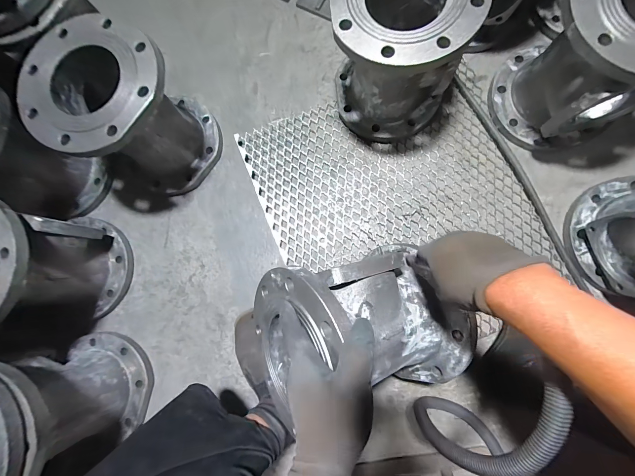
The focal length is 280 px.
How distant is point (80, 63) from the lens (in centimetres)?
52.0

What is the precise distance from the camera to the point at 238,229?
67.5 cm

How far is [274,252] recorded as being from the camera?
655 millimetres

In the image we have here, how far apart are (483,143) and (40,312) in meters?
1.037

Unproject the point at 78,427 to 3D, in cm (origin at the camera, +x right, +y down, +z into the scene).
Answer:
(-41.2, 32.7, 49.3)

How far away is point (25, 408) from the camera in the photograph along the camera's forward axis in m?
0.413

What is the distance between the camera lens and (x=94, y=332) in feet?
2.157

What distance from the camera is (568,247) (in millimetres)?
580

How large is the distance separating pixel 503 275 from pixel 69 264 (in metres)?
0.740

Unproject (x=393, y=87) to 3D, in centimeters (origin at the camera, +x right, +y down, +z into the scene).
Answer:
(14.4, -28.6, 53.6)

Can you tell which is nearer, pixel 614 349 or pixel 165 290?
pixel 614 349

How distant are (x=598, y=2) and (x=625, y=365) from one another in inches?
19.96

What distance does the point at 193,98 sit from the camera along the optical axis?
71.4 centimetres

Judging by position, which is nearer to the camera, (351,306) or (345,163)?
(351,306)

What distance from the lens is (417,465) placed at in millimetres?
571

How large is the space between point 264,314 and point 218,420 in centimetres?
17.3

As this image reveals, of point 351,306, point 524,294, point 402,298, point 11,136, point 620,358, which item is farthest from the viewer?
point 11,136

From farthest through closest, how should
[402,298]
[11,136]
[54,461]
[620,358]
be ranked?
[54,461] > [11,136] > [402,298] > [620,358]

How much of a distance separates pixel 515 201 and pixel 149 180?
0.839 meters

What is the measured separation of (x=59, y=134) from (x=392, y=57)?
53.7cm

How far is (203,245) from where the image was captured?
26.60 inches

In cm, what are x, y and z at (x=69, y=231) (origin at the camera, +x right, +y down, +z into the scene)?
(-48.9, -1.3, 56.5)
